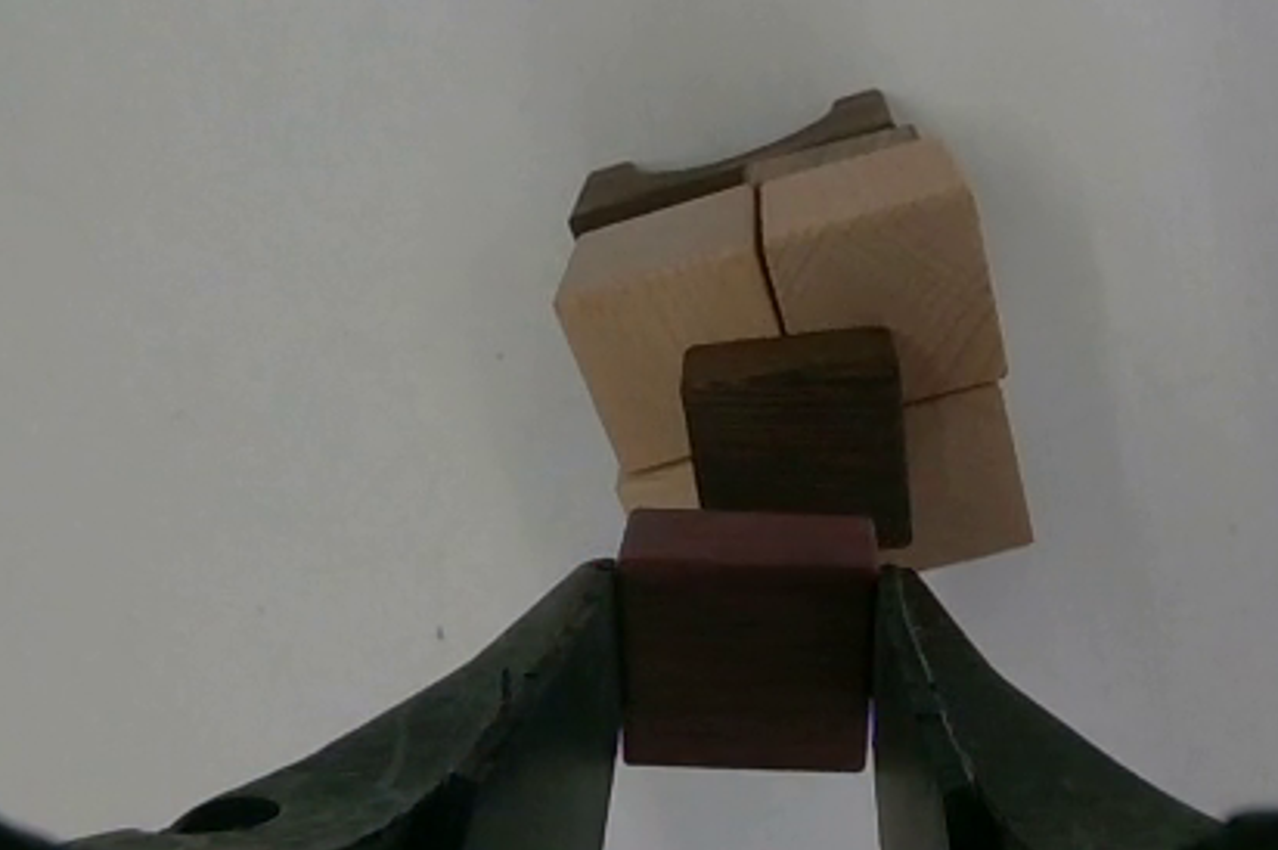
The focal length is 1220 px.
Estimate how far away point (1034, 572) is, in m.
0.287
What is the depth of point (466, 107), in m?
0.232
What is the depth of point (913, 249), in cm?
17.2
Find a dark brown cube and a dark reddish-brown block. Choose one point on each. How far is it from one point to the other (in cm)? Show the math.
Dark brown cube: pixel (795, 432), depth ≈ 17.1 cm
Dark reddish-brown block: pixel (749, 637), depth ≈ 14.2 cm
Gap across the image ≈ 2.5 cm
Depth gap = 17.1 - 14.2 = 2.9 cm
Straight-line distance = √(gap across the image² + depth gap²) = √(2.5² + 2.9²) = 3.8 cm
